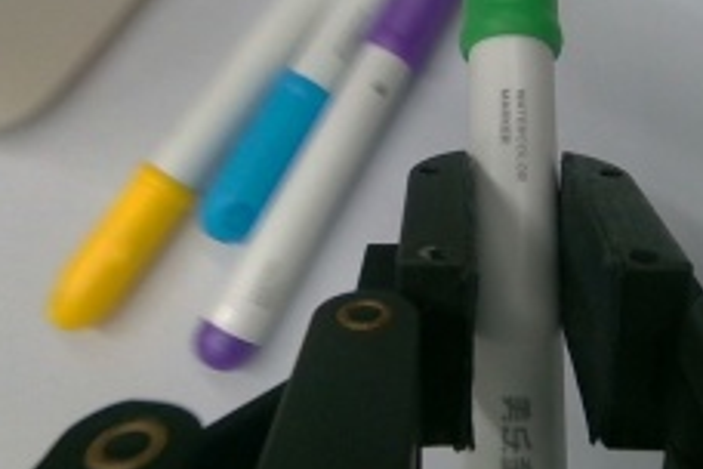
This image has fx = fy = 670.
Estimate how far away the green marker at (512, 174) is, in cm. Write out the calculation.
True size: about 1.2 cm
Edges: (477, 174), (557, 174)
Size in the image = 557 - 477 = 80 px
Distance from the camera = focal length * true size / size in the image = 670 * 1.2 / 80 = 10.1 cm
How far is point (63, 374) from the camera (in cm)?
17.8
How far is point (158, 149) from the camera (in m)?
0.197
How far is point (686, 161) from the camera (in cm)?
16.6
